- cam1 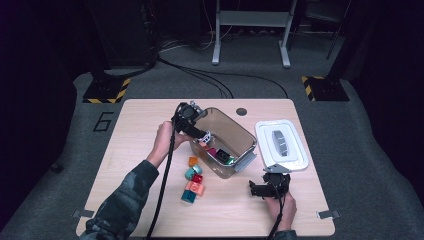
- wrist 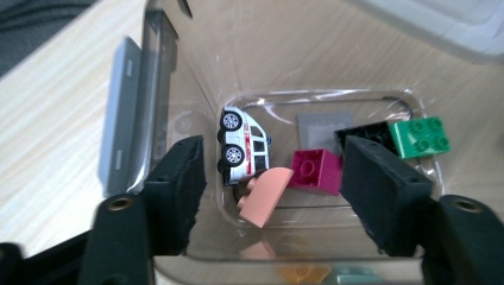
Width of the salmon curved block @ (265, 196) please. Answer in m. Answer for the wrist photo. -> 0.027 m wide.
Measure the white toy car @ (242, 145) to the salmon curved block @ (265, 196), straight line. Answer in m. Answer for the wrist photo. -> Around 0.042 m, point to point.
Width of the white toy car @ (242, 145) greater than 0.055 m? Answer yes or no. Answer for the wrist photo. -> No
